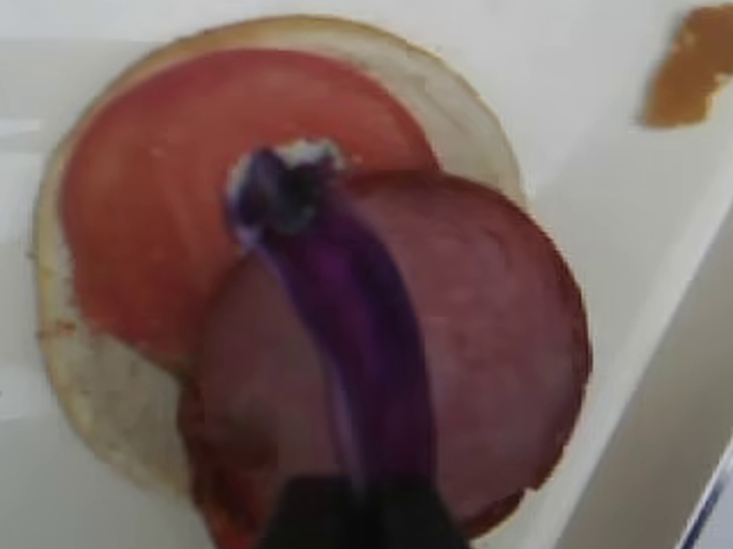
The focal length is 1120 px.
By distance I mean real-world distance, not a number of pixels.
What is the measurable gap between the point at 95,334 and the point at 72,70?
0.044 m

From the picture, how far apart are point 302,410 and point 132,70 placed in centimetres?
5.9

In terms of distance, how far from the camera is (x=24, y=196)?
0.189 metres

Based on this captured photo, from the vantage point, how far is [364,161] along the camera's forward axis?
17.5cm

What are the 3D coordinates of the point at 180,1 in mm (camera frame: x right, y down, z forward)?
(-31, -46, 190)

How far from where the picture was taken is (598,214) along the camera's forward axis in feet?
0.699

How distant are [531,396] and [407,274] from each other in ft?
0.089

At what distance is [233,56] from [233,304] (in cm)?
3.8

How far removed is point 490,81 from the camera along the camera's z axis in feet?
0.669

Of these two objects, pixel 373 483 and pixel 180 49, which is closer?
pixel 373 483

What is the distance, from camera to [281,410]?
17.2 cm

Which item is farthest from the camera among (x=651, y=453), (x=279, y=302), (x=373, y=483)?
(x=651, y=453)

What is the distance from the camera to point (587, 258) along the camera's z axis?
21.4cm

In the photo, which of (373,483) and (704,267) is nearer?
(373,483)

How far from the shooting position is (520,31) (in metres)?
0.204

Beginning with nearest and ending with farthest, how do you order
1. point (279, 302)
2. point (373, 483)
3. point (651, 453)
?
point (373, 483) < point (279, 302) < point (651, 453)

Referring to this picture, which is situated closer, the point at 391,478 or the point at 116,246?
the point at 391,478

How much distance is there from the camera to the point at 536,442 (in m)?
0.174

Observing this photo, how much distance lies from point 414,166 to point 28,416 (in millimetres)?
80

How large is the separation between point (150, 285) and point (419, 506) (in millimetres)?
82

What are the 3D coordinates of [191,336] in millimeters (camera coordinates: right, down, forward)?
(-27, 10, 176)

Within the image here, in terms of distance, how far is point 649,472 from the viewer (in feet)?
0.696

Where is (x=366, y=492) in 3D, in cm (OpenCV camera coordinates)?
(0.0, 2.2, 11.3)
